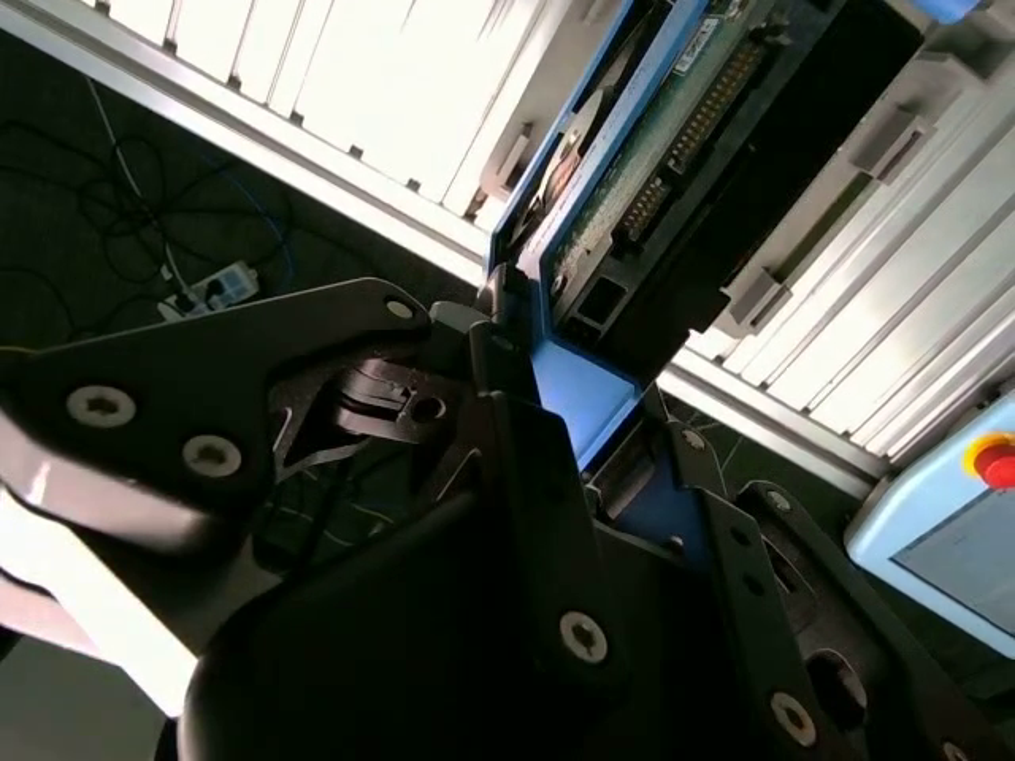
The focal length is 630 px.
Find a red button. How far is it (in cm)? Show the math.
Location: (995, 463)
Edge pixels: (994, 446), (994, 487)
Apparent span = 487 - 446 = 41 px
True span ≈ 2.7 cm
Distance from the camera = focal length · true span / apparent span = 630 · 2.7 / 41 = 41.5 cm
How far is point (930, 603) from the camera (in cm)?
50.6
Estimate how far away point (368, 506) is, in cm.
159.3
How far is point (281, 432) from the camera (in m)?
0.10
